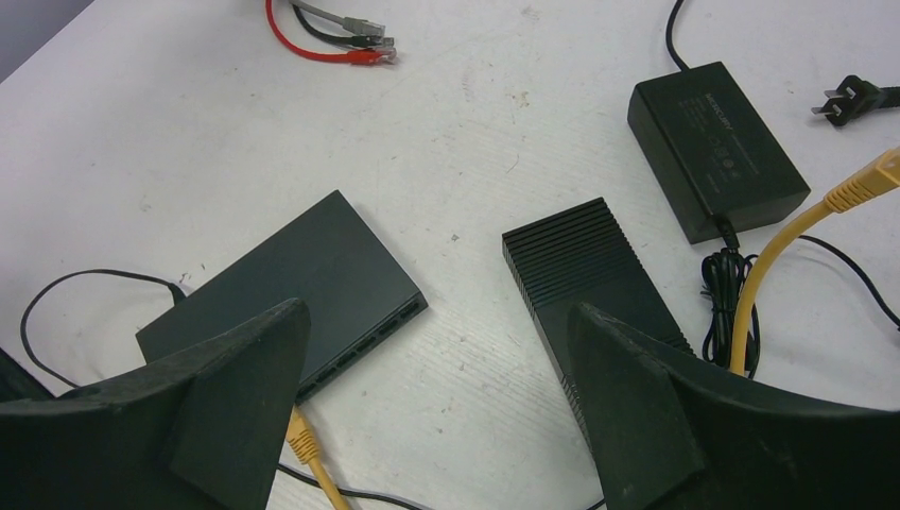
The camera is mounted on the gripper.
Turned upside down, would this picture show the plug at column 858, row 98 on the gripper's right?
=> no
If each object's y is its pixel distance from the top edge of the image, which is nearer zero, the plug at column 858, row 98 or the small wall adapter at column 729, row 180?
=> the plug
